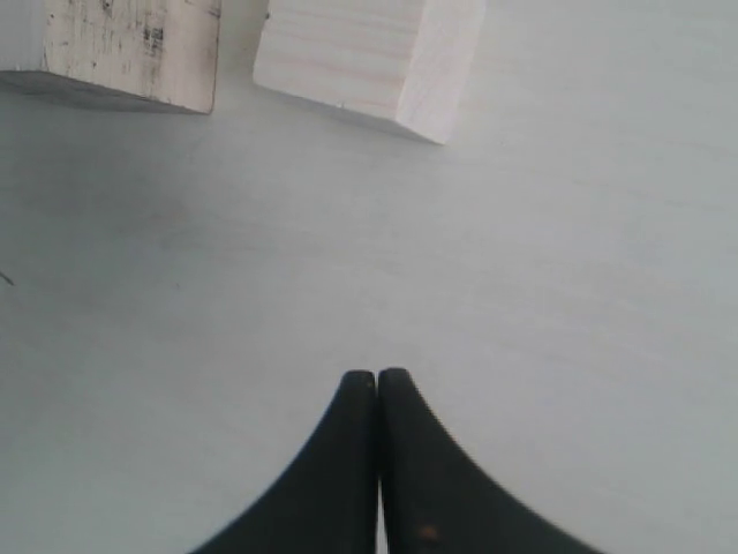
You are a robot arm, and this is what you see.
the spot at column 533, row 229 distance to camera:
7.4 inches.
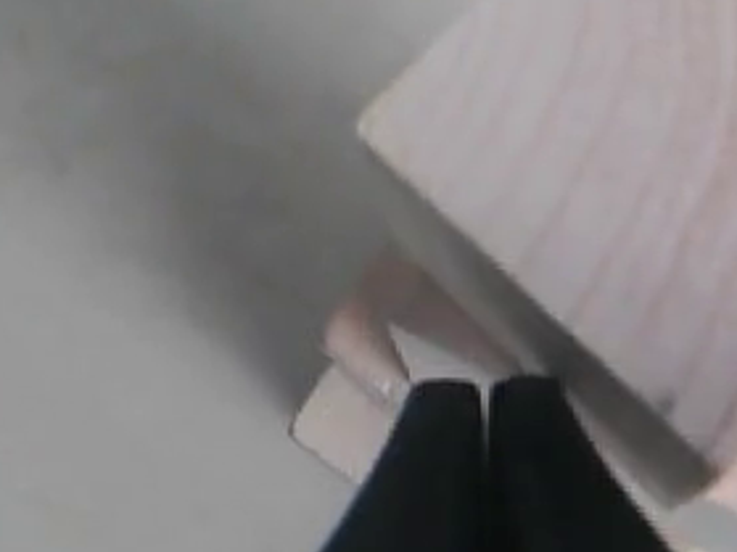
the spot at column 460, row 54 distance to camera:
4.2 inches.
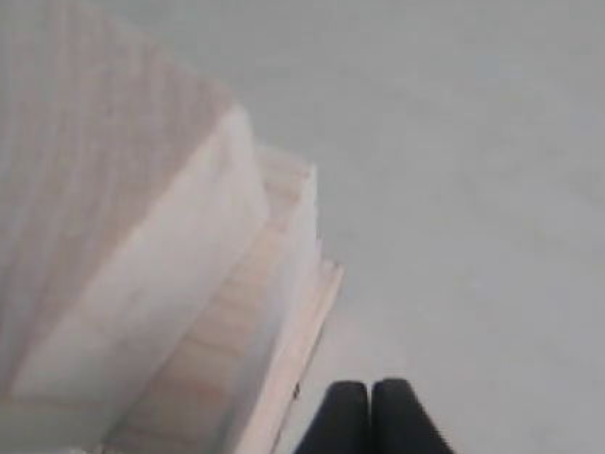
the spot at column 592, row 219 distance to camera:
11.9 inches.
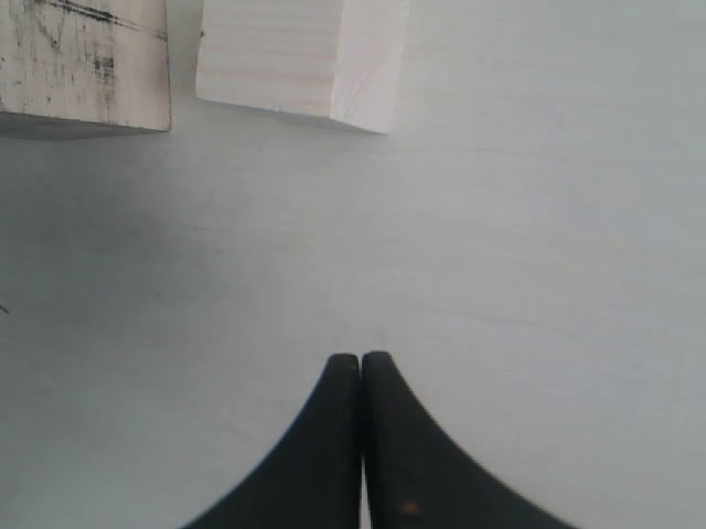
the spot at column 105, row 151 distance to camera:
10.3 inches.
